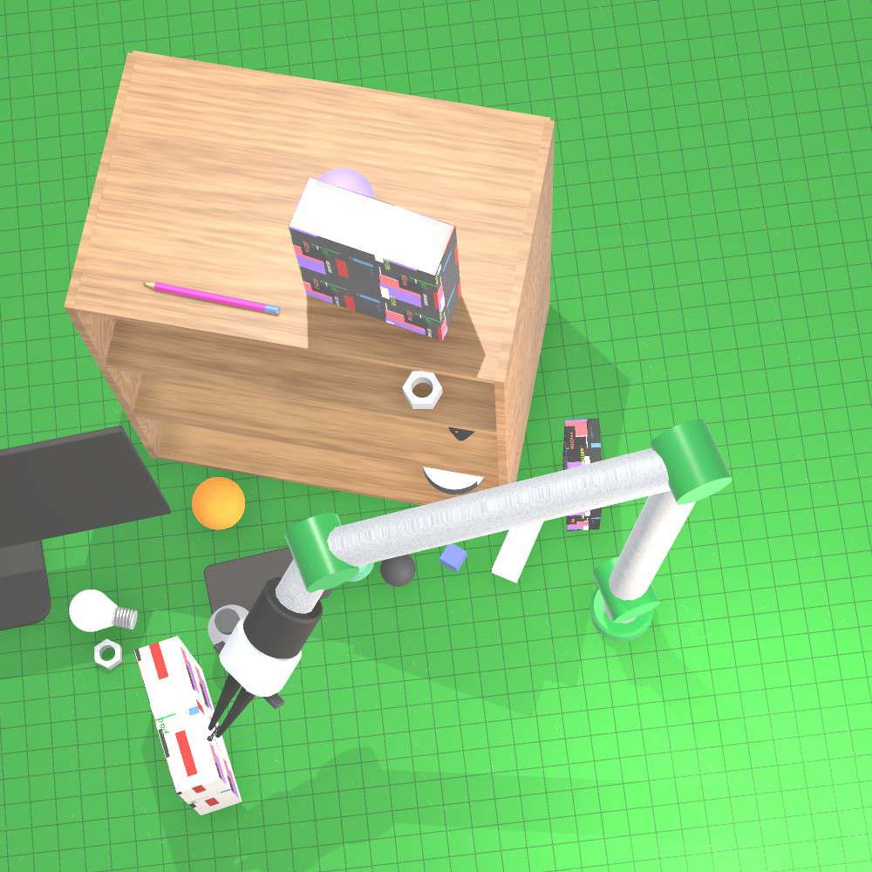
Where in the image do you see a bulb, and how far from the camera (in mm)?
(98, 612), 2868 mm

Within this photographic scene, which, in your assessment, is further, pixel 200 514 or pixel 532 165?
pixel 200 514

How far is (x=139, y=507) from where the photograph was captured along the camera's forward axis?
2802 millimetres

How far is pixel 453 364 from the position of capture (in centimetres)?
238.2

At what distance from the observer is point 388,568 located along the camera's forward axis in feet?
9.433

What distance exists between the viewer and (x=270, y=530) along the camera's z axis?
9.643ft

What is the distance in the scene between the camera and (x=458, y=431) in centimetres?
275.8

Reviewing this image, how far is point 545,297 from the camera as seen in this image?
288.2 cm

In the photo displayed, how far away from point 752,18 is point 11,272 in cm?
106.2

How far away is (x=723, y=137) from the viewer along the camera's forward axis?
3.070m

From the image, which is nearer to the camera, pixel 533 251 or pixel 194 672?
pixel 533 251

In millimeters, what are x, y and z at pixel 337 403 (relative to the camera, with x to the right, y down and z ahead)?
(-111, -37, 2574)

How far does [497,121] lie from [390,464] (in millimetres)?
629

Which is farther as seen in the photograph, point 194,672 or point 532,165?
point 194,672

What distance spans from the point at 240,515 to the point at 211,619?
16.6 centimetres

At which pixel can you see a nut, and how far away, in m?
(102, 648), 2.891 m

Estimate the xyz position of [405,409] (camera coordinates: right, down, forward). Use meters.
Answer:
(-0.034, -0.030, 2.569)

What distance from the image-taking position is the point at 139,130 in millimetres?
2471

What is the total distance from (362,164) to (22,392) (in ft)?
2.499
